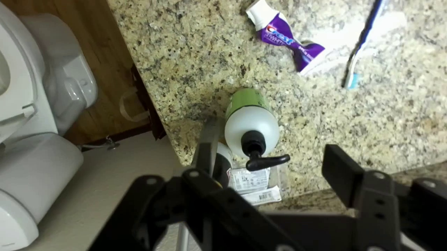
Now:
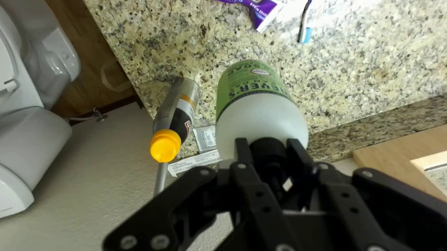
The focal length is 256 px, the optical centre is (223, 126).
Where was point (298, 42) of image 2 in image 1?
[342, 87]
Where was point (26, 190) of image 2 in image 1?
[31, 223]
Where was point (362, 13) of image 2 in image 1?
[413, 61]
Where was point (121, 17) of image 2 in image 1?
[158, 53]
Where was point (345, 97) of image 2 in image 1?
[390, 146]
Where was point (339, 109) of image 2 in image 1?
[383, 159]
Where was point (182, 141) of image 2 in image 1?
hidden
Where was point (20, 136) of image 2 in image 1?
[31, 163]
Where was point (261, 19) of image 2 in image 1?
[307, 62]
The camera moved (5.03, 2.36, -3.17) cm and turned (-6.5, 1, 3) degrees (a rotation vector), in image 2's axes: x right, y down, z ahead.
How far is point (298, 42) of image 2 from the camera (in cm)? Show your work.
Same point in image 1: (342, 87)
Lens distortion: small
Corrected for the turn = (342, 87) rotated by (6.5, -1, -3) degrees = (337, 51)
Disparity in x = 337 − 298 = 39 px
Pixels from centre = 337 − 223 = 114 px
Depth = (focal length × move right − pixels from centre × move ahead) ÷ disparity = (256 × 5.03 − 114 × (-3.17)) ÷ 39 = (1287.68 − (-361.38)) ÷ 39 = 1649.06 ÷ 39 = 42.3 cm
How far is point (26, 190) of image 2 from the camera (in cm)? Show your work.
Same point in image 1: (31, 223)
Lens distortion: small
Corrected for the turn = (31, 223) rotated by (6.5, -1, -3) degrees = (36, 202)
Disparity in y = 202 − 190 = 12 px
Pixels from centre = 202 − 126 = 76 px
Depth = (focal length × move down − pixels from centre × move ahead) ÷ disparity = (256 × 2.36 − 76 × (-3.17)) ÷ 12 = (604.16 − (-240.92)) ÷ 12 = 845.08 ÷ 12 = 70.4 cm
